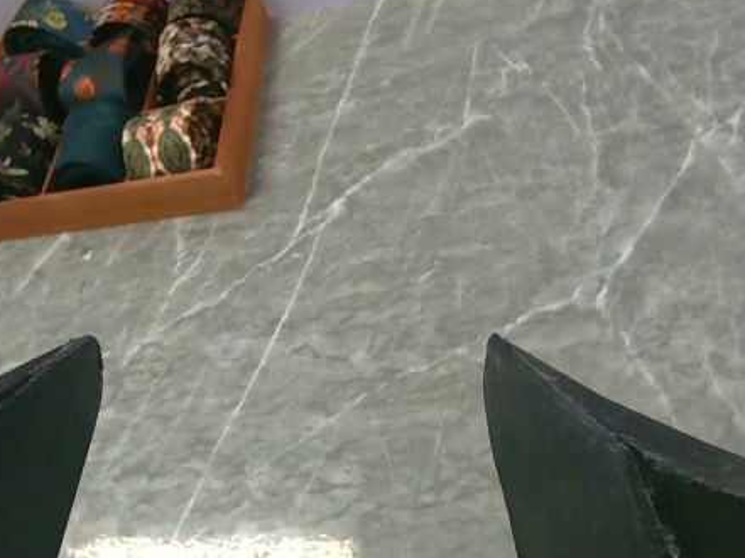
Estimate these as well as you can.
teleop check: sideways distance from claw to the marble? Measure in centimetres.
20.7 right
What is the depth gap between the gripper fingertips and the marble, along the approach direction only? Measure in centimetres. Just the number.
31.9
